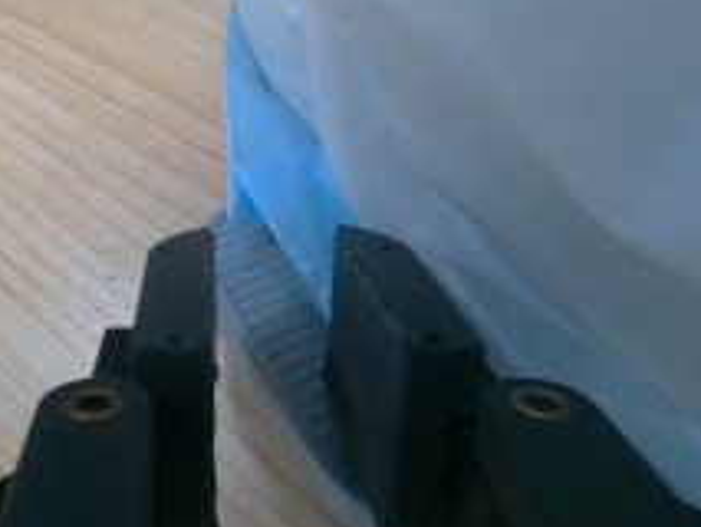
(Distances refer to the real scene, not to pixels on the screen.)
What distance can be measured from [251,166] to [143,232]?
0.238 ft

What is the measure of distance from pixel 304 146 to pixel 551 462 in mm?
59

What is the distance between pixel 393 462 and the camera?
0.261 ft

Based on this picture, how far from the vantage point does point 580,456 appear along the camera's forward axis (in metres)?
0.068

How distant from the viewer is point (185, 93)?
0.676ft

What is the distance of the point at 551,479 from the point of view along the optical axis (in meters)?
0.064

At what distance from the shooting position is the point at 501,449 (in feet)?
0.227

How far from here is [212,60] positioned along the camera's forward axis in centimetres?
21.8

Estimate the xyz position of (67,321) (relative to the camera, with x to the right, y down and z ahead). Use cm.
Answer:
(-6.3, 1.3, 15.0)

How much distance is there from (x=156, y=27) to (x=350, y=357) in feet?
0.580

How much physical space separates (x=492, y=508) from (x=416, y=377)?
0.014 meters

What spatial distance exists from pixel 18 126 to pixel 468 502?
171 millimetres

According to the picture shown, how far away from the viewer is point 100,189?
178 mm

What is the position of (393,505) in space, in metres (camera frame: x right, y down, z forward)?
(0.004, 0.026, 0.081)

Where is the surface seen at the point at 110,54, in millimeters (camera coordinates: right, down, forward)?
(-77, -67, 218)

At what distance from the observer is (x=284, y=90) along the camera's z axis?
11.1 centimetres

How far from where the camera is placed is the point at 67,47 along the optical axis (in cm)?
22.1

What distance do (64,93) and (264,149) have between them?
0.127m
